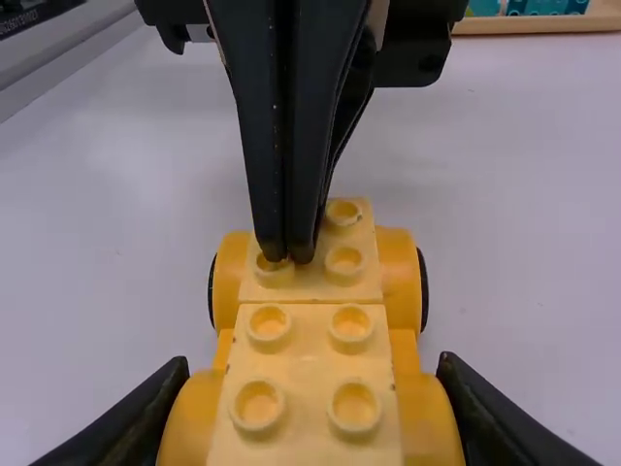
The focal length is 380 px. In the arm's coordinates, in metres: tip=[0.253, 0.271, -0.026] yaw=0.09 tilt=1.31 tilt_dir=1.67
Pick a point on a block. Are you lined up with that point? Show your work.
Block: at (309, 397)
Where the gripper would land if it went straight down: (314, 376)
Offset right in the image ≈ 0.000 m
Offset up in the image ≈ -0.017 m
Image right, in the arm's axes = (cos(yaw), sin(yaw)) = (cos(0.09), sin(0.09)) = (0.996, 0.090)
Image up, in the arm's axes = (-sin(yaw), cos(yaw)) = (-0.090, 0.996)
Move = offset right · image right + offset up · image up = 0.000 · (0.996, 0.090) + (-0.017) · (-0.090, 0.996) = (0.002, -0.017) m
Goal = tip + move = (0.253, 0.271) + (0.002, -0.017) = (0.255, 0.254) m
Length of the move = √(0.002² + (-0.017)²) = 0.017 m
Lined up (within 0.02 m)? 0.017 < 0.02, so yes
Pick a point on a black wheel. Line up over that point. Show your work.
Black wheel: at (421, 259)
Where the gripper would land if it went straight down: (314, 376)
Offset right in the image ≈ 0.031 m
Offset up in the image ≈ 0.027 m
Image right, in the arm's axes = (cos(yaw), sin(yaw)) = (cos(0.09), sin(0.09)) = (0.996, 0.090)
Image up, in the arm's axes = (-sin(yaw), cos(yaw)) = (-0.090, 0.996)
Move = offset right · image right + offset up · image up = 0.031 · (0.996, 0.090) + 0.027 · (-0.090, 0.996) = (0.028, 0.030) m
Goal = tip + move = (0.253, 0.271) + (0.028, 0.030) = (0.281, 0.301) m
Length of the move = √(0.028² + 0.030²) = 0.041 m
Lined up before the move (within 0.02 m)? 0.041 ≥ 0.02, so no
